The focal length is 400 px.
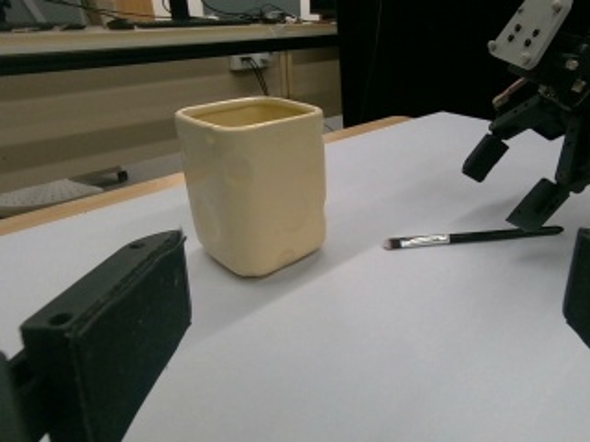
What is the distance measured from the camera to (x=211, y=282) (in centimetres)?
29.3

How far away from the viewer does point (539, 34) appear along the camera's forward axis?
24.6 cm

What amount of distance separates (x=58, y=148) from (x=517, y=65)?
4.641ft

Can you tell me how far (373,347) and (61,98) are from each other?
1387 mm

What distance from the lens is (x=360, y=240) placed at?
0.333m

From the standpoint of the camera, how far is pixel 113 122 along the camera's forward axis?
4.627 ft

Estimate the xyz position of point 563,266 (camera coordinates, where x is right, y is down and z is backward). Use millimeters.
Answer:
(199, 34, -278)

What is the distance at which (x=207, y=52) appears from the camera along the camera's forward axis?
46.61 inches

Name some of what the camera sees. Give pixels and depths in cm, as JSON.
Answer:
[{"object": "cup", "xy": [253, 185], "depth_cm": 25.4}, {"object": "brush", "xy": [474, 238], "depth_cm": 31.8}]

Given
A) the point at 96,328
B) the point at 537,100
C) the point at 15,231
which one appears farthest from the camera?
the point at 15,231

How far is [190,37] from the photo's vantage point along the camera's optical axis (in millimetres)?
1377

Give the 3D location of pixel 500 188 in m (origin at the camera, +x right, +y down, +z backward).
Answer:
(0.219, -0.034, -0.407)

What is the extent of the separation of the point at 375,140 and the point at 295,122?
1.157 feet

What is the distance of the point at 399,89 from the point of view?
5.225 ft

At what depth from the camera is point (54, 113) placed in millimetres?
1299

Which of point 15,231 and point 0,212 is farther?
point 0,212

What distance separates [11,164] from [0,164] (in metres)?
0.026

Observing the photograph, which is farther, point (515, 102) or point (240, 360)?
point (515, 102)
